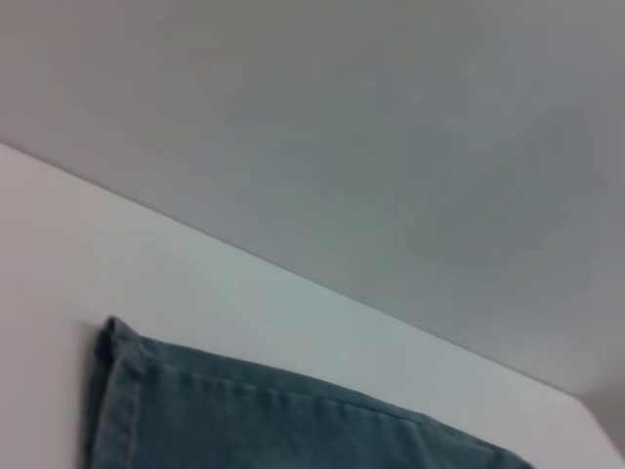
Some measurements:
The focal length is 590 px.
The camera is separated from the spot at pixel (500, 168) by 453mm.
The distance from the camera to the spot at pixel (189, 373) comes out to 309mm.
The spot at pixel (22, 227) is at a depth of 301mm.
A string stretched from the spot at pixel (500, 168) to the spot at pixel (22, 227) would measure 330mm.
